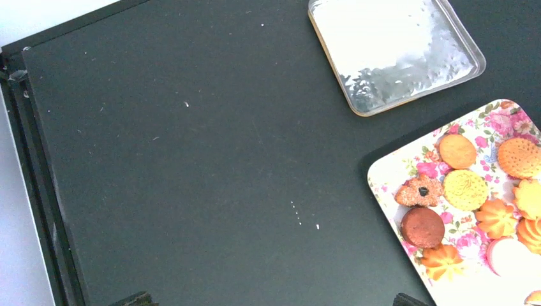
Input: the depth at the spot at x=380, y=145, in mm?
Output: Around 342 mm.
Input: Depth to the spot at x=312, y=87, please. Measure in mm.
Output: About 363 mm from the camera.
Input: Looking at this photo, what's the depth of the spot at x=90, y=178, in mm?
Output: Around 346 mm.
